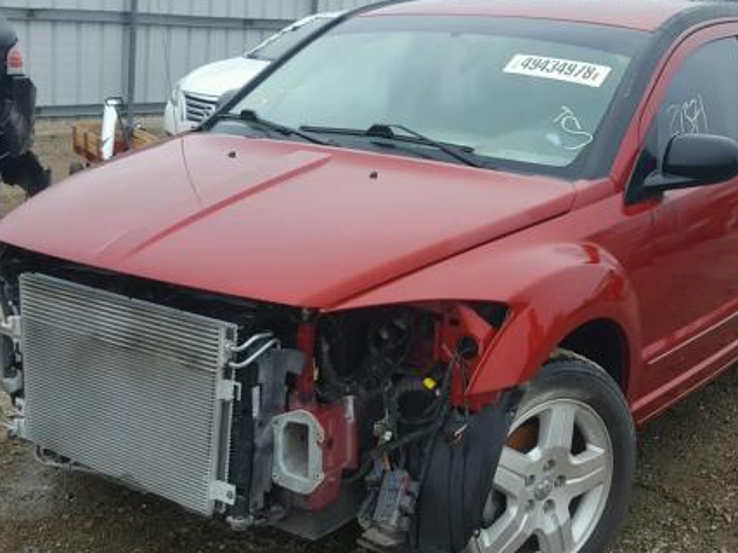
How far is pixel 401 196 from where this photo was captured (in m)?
3.20

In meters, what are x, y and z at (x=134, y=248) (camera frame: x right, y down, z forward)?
(-0.62, -0.07, 2.95)

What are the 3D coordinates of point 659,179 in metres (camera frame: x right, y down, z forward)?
(0.92, -0.31, 3.51)

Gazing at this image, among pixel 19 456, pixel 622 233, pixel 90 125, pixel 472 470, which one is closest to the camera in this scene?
pixel 472 470

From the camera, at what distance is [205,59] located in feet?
47.7

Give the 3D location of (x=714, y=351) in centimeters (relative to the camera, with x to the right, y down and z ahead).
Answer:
(132, 28, 418)

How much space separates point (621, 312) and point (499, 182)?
0.54 meters

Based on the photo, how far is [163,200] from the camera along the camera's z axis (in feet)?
10.6

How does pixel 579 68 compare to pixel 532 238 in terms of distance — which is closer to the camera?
pixel 532 238

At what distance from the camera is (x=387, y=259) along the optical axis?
2.82m

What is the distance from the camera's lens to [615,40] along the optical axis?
3866 mm

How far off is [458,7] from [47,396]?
7.23 ft

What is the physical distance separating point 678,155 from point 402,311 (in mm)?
1182

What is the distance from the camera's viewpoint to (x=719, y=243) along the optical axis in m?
3.97

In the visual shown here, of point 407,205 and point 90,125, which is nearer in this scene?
point 407,205

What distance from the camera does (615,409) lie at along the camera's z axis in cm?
326

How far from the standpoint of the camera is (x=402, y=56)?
13.5 feet

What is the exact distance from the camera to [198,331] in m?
2.82

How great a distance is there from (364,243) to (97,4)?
11163 mm

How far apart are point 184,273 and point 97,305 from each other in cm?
36

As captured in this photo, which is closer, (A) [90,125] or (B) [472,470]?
(B) [472,470]

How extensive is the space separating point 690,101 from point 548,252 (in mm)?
1195

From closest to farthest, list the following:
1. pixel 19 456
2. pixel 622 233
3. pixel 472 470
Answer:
1. pixel 472 470
2. pixel 622 233
3. pixel 19 456
